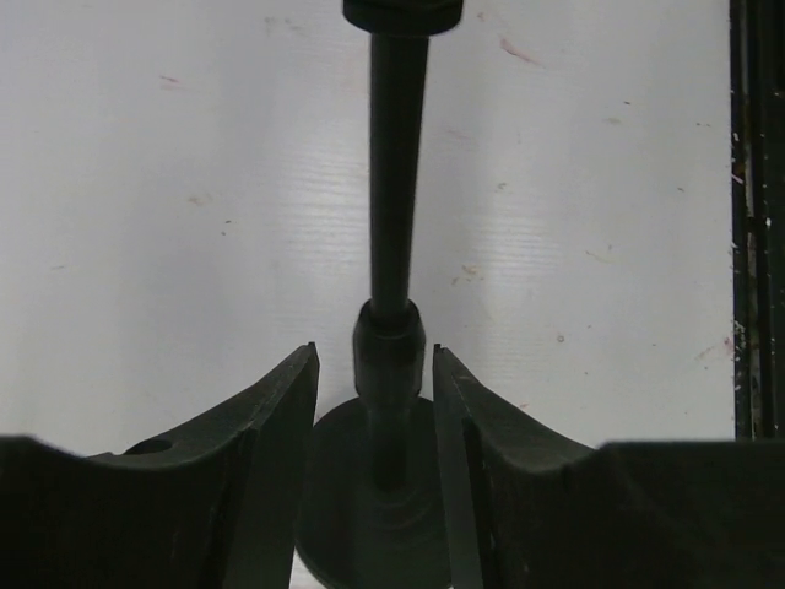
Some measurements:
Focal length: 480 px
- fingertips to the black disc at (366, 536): 14.4 cm
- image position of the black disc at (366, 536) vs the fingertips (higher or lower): lower
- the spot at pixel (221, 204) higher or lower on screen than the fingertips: higher
